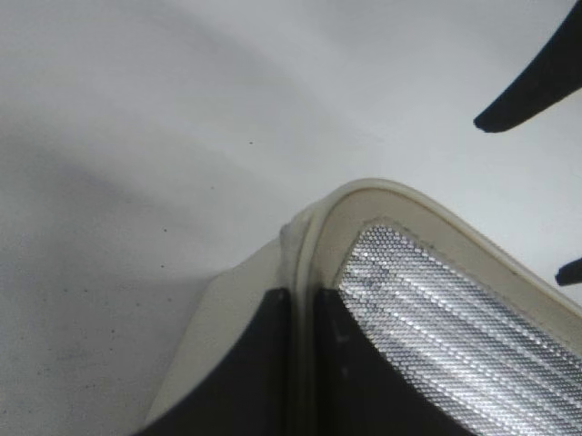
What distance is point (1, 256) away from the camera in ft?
0.711

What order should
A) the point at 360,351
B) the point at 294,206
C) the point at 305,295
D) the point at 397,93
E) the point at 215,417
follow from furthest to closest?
the point at 397,93 > the point at 294,206 > the point at 305,295 > the point at 360,351 > the point at 215,417

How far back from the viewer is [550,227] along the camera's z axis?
0.355 metres

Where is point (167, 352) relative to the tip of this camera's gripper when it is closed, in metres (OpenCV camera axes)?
(-0.066, 0.045, 0.110)

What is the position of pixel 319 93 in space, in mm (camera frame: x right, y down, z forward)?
(20, -77, 312)

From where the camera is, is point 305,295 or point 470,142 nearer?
point 305,295

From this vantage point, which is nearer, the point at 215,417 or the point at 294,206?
the point at 215,417

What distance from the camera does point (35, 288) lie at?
0.715ft

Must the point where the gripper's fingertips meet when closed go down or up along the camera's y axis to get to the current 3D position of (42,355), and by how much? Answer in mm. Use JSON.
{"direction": "down", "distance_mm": 40}

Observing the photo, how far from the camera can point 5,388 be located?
20.3cm

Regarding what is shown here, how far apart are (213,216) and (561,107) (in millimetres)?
334

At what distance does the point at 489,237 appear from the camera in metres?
0.330

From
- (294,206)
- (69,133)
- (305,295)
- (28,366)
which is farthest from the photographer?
(294,206)

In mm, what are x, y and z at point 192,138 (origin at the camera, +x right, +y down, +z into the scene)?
(-59, -39, 269)

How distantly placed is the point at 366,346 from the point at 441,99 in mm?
305

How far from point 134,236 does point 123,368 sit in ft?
0.217

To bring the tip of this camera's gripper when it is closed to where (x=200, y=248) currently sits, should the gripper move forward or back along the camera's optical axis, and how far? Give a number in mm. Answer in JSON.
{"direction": "forward", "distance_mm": 131}

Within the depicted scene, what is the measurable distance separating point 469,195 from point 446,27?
149mm

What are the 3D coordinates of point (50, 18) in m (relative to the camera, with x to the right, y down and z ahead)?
(-0.137, -0.106, 0.258)

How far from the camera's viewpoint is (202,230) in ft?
0.837

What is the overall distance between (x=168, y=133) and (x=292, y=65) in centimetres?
10.2

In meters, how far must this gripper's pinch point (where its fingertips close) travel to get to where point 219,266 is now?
0.139

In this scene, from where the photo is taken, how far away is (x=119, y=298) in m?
0.230

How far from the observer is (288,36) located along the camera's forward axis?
1.037ft

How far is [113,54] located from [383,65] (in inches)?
7.53

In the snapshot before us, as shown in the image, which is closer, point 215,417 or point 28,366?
point 215,417

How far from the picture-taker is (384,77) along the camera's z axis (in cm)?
33.8
